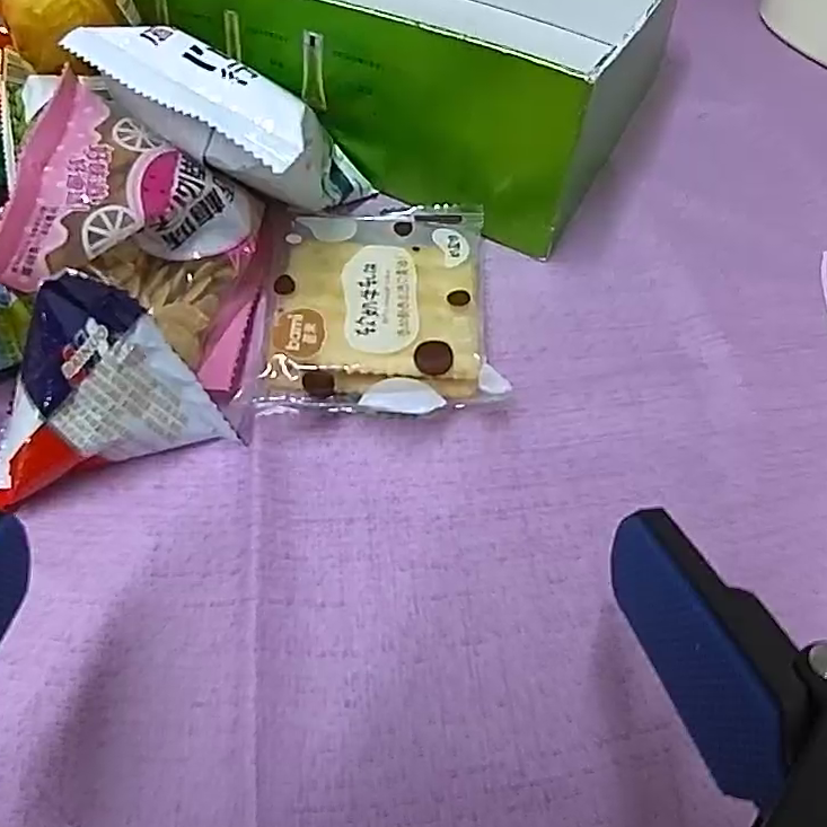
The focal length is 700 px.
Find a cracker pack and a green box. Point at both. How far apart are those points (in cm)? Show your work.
Cracker pack: at (376, 310), depth: about 18.0 cm
Green box: at (459, 103), depth: about 19.5 cm
Difference across the image: about 6.7 cm
Depth difference = 19.5 - 18.0 = 1.5 cm
Straight-line distance = sqrt(difference across the image^2 + depth difference^2) = sqrt(6.7^2 + 1.5^2) = 6.9 cm
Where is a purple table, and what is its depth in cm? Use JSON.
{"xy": [572, 463], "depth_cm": 16.4}
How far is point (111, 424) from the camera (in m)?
0.149
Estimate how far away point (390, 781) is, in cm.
11.3
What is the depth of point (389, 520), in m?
0.154
